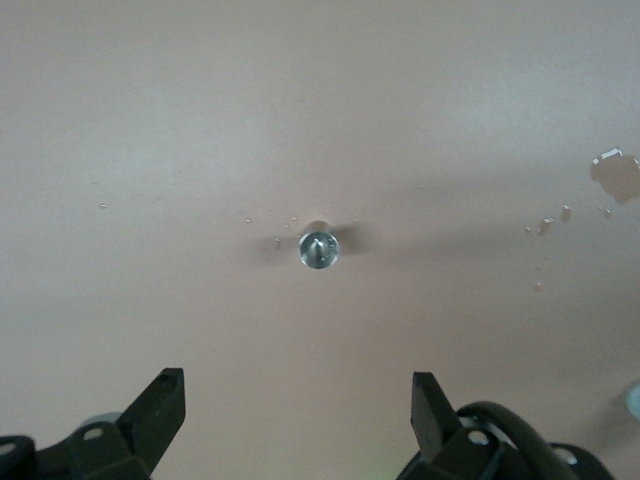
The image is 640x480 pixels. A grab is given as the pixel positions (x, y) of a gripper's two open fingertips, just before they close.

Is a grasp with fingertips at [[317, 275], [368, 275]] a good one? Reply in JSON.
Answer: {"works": false, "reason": "slips"}

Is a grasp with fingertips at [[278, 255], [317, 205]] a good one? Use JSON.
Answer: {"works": false, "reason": "slips"}

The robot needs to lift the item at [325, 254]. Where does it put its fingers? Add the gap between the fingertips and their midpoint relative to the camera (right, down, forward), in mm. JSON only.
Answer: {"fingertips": [[292, 246], [344, 246]], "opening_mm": 67, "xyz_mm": [-5, 3, 498]}

